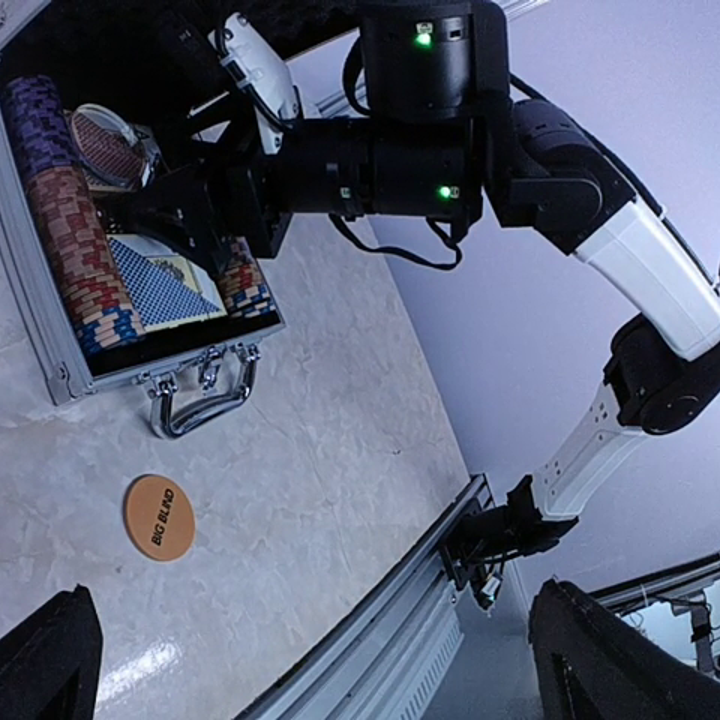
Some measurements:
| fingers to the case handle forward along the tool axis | 19.6 centimeters |
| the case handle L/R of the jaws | Left |
